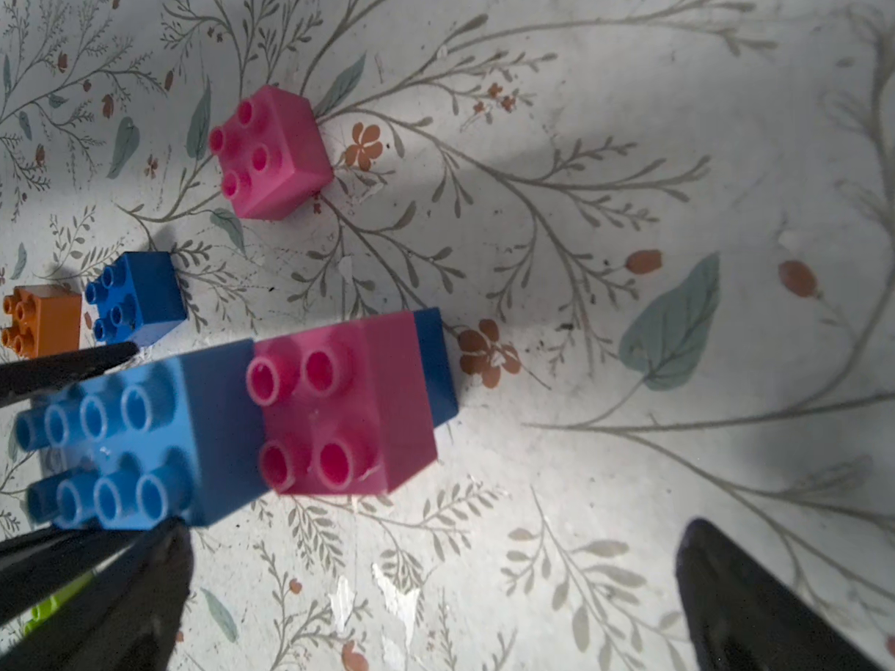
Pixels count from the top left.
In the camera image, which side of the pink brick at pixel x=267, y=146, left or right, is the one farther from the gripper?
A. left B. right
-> A
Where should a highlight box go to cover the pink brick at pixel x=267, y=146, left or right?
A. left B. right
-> A
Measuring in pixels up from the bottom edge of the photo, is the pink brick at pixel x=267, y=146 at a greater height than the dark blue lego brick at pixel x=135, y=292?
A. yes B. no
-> A
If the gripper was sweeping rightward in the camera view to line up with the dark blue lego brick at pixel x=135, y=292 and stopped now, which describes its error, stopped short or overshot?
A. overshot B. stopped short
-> A
